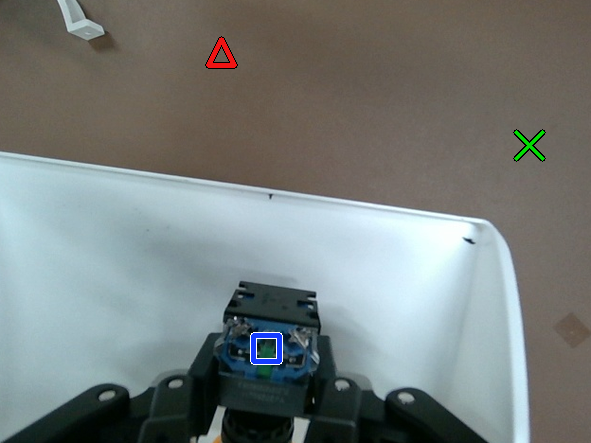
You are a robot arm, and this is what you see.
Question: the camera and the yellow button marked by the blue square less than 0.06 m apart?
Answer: no

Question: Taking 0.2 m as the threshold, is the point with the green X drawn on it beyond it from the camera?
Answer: yes

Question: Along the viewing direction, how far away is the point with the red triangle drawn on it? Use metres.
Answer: about 0.378 m

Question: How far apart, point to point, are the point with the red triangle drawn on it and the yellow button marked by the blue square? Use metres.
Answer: about 0.339 m

